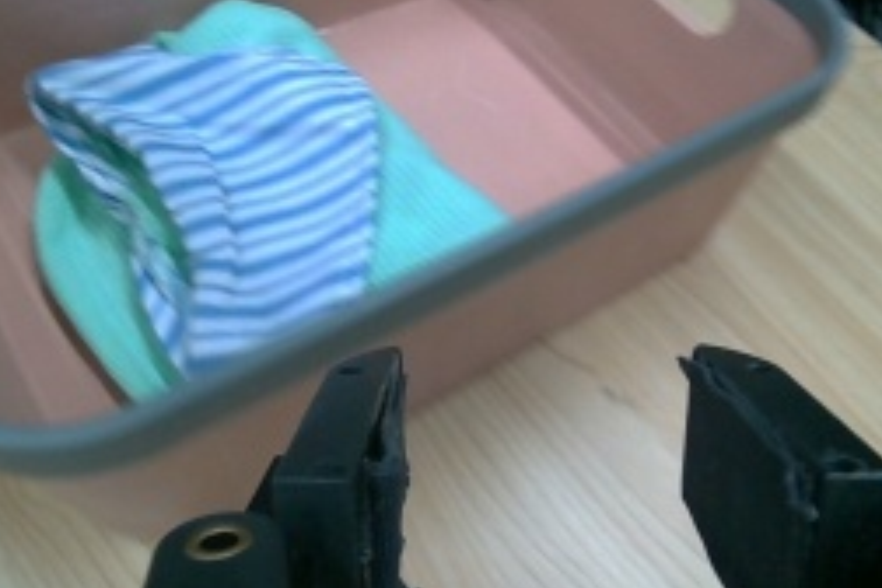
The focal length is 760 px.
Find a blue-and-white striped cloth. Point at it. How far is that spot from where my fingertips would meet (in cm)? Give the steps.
Where the fingertips would meet: pixel (541, 397), depth ~ 11.2 cm
Blue-and-white striped cloth: pixel (218, 141), depth ~ 25.6 cm
Ahead = object depth - fingertip depth = 25.6 - 11.2 = 14.4 cm
Right of the fingertips ~ -9.7 cm
Down from the fingertips ~ -7.8 cm
Straight-line distance = sqrt(ahead**2 + right**2 + down**2) = sqrt(14.4**2 + (-9.7)**2 + (-7.8)**2) = 19.0 cm
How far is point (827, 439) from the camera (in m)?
0.075
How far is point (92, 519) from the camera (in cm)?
21.4
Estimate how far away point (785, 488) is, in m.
0.074
